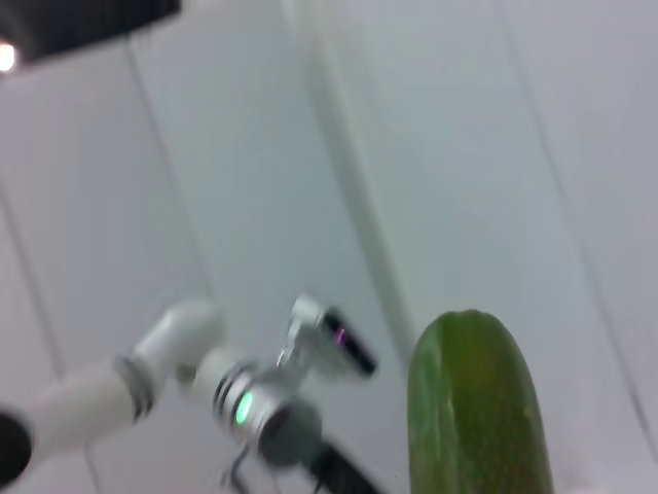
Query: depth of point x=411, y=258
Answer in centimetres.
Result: About 112.3 centimetres.
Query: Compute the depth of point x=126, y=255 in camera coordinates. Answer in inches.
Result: About 56.8 inches.
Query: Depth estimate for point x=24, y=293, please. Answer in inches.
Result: About 56.7 inches.
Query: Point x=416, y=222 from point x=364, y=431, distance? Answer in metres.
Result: About 0.575 metres.
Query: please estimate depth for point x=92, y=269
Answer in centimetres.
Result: About 144.4 centimetres.
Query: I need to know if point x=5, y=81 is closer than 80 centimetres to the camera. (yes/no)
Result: No.
